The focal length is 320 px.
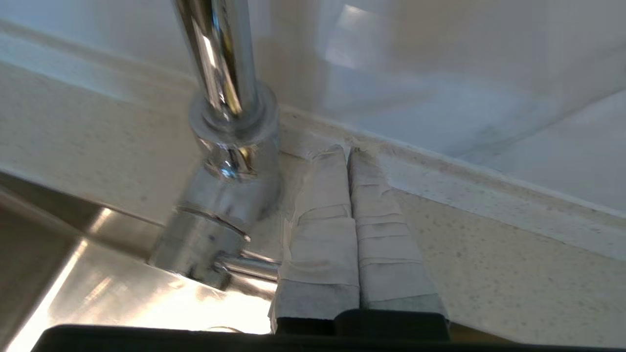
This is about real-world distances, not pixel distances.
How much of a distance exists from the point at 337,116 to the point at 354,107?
1.7cm

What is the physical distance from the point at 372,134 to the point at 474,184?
90 millimetres

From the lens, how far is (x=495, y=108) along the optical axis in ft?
0.607

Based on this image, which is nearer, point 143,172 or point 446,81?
point 446,81

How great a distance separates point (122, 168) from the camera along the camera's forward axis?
0.825 feet

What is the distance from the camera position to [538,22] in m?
0.140

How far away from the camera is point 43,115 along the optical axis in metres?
0.262

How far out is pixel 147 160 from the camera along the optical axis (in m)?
0.256

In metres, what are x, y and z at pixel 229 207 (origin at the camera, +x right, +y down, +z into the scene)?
(-0.048, 0.017, 0.178)

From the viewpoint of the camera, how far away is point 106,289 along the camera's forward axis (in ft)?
1.332

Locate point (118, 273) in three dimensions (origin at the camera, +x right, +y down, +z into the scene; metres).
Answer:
(-0.260, 0.128, 0.414)

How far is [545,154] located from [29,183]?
1.261 feet

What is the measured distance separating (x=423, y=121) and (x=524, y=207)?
116 millimetres

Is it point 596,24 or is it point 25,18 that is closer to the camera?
point 596,24

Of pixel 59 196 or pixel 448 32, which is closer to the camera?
pixel 448 32

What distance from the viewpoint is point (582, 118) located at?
0.174 meters

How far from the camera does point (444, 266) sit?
25.3cm

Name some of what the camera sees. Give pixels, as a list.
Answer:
- thin side lever (249, 266)
